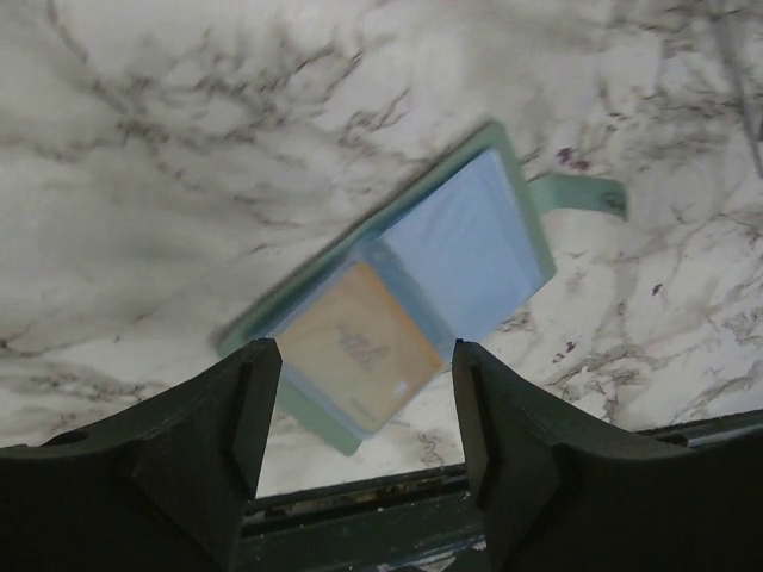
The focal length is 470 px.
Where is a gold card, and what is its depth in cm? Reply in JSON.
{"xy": [355, 344], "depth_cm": 21.7}
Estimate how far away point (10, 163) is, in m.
0.143
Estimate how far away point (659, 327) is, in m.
0.355
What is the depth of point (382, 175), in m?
0.199
